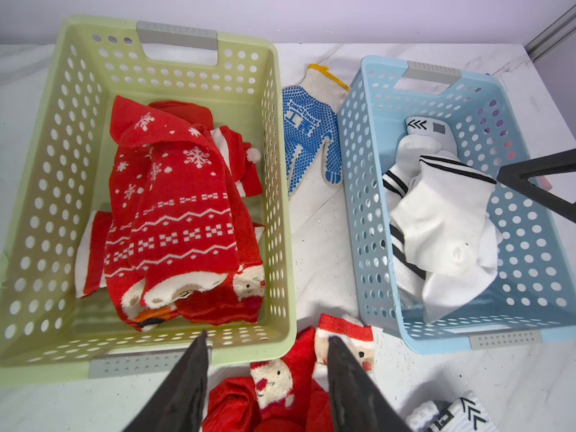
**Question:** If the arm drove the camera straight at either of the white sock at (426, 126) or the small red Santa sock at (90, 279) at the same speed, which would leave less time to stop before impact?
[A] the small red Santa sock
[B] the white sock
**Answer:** [A] the small red Santa sock

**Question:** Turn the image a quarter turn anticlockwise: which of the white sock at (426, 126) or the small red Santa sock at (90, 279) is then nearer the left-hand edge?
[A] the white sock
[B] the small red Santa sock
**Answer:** [A] the white sock

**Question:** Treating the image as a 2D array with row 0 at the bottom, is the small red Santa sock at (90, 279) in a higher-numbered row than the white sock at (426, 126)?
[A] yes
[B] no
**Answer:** [B] no

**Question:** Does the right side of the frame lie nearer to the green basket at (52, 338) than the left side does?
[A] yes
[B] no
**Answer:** [B] no

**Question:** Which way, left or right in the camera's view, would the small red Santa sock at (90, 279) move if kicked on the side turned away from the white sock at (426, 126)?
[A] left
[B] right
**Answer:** [B] right

